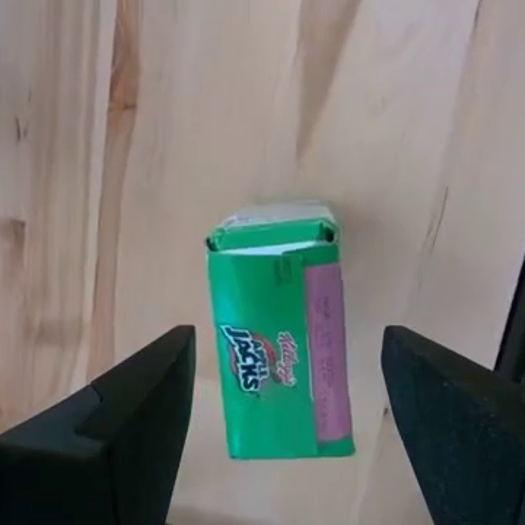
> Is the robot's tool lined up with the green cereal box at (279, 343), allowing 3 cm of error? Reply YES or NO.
YES.
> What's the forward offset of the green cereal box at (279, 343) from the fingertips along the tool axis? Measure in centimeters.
About 2.5 cm.
